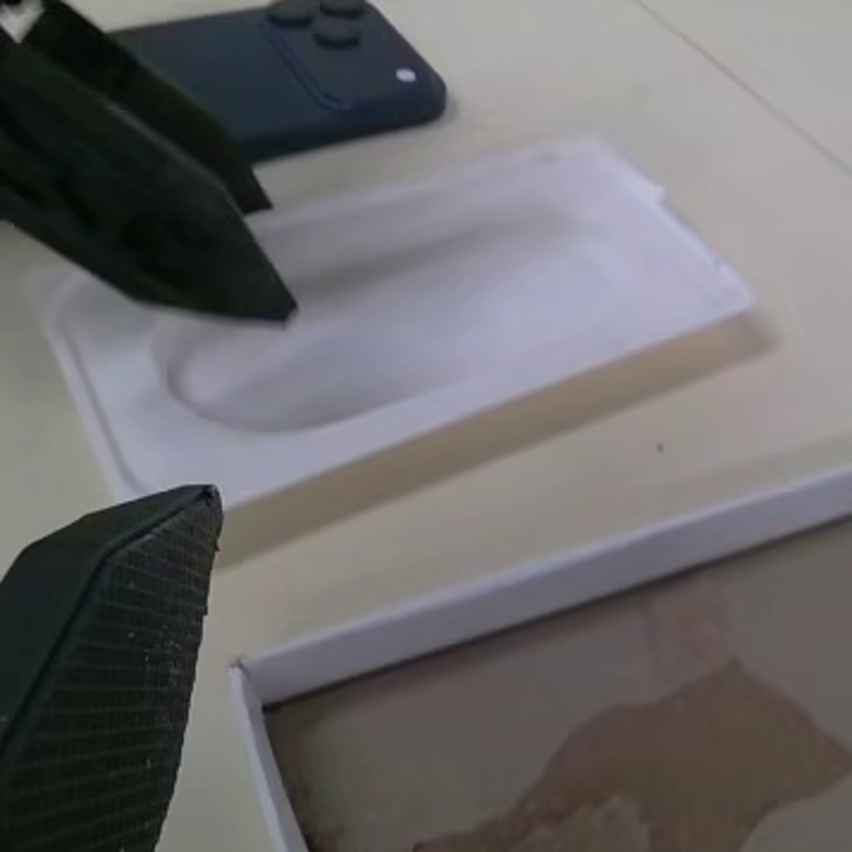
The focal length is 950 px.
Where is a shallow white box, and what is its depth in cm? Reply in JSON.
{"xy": [464, 287], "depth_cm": 25.4}
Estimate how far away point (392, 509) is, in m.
0.205
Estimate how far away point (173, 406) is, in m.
0.215
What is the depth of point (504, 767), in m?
0.172
